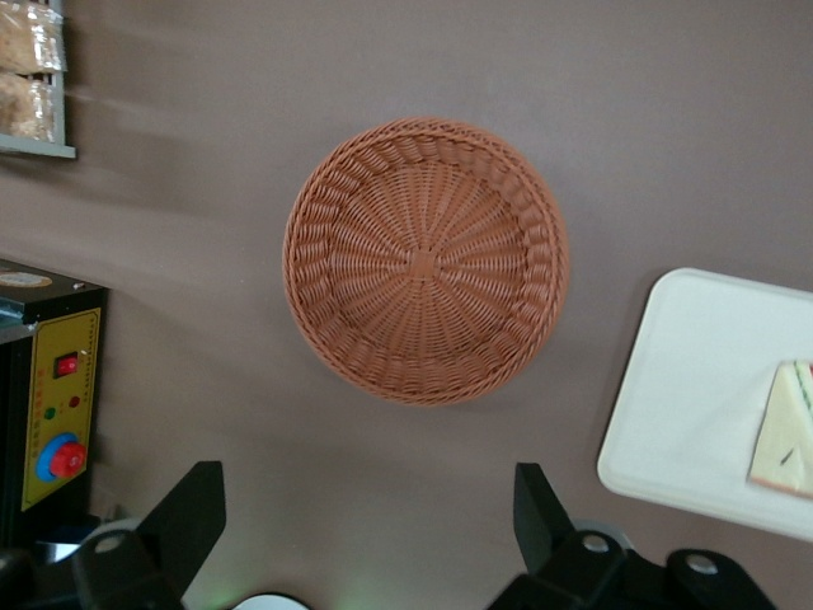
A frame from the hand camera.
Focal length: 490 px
Q1. What forward distance along the gripper's pointing direction separates the fingertips from the basket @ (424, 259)? No need to be exact.
A1. 388 millimetres

Q2. lateral/vertical alignment correction for the basket
No need to be exact.
A2. right 31 millimetres; up 45 millimetres

